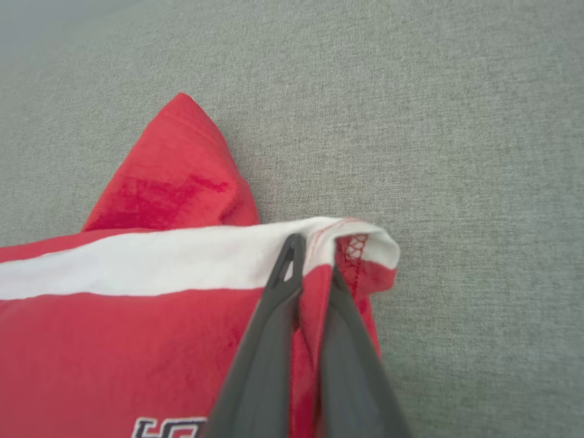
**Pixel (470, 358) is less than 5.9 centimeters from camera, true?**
no

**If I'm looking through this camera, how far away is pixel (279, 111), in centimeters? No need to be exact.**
18

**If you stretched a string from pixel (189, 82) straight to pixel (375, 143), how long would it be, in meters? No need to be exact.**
0.14

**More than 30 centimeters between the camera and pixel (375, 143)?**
no

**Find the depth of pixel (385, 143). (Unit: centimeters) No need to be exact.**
15

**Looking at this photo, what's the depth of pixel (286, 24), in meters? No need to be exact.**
0.20

